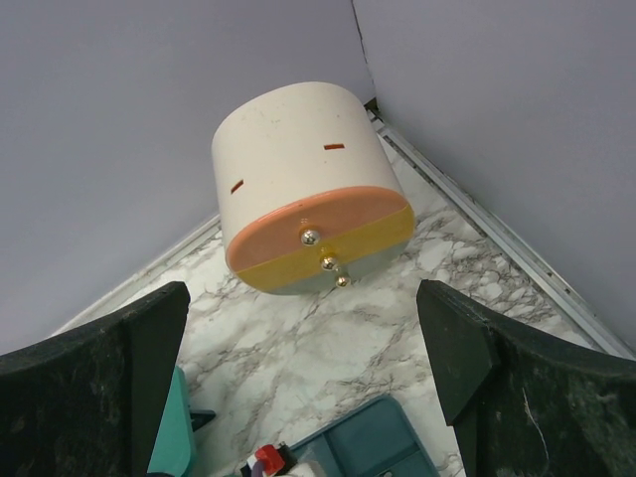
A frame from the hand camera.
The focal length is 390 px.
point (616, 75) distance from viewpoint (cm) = 29.0
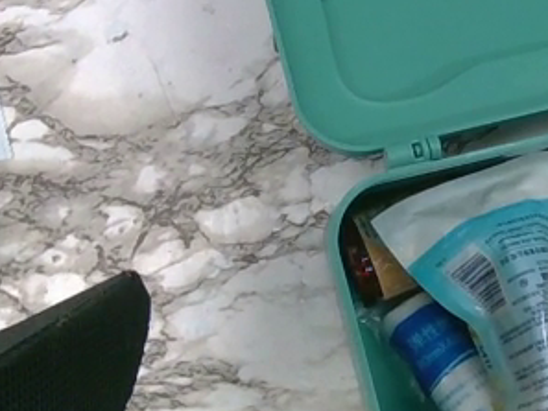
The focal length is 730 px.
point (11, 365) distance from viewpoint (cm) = 10.2
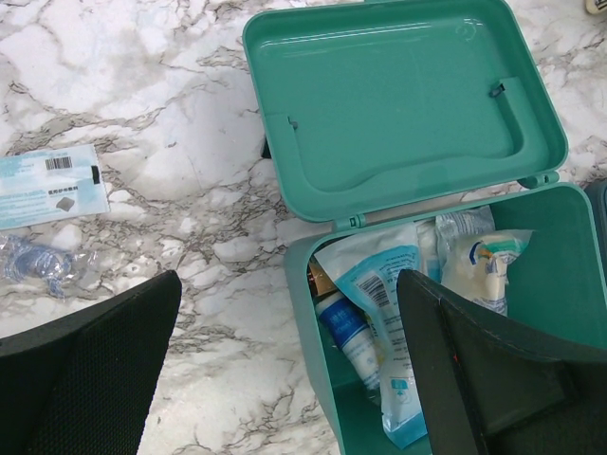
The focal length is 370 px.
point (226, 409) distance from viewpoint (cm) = 33.4
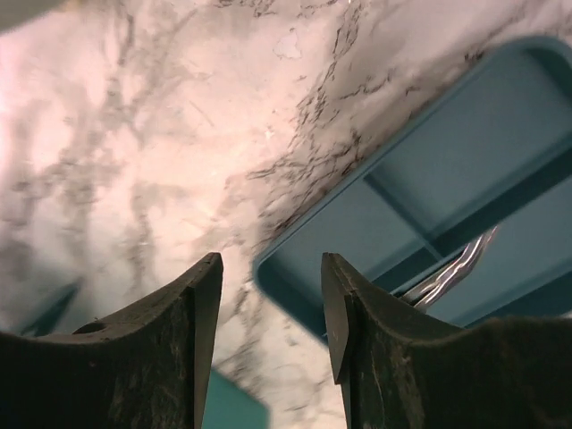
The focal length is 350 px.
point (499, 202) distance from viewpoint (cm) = 21.1
